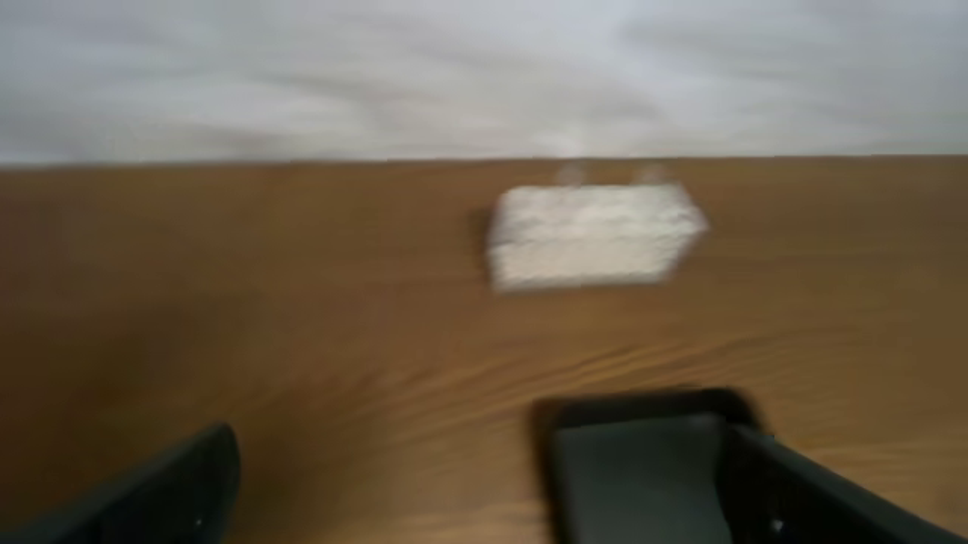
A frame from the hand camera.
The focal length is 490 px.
sideways move needed to align with the white perforated plastic rack at [580, 234] (millimeters)? Best guess: 72 mm to the right.
500 mm forward along the gripper axis — would that still leave it short of the white perforated plastic rack at [580, 234]? No.
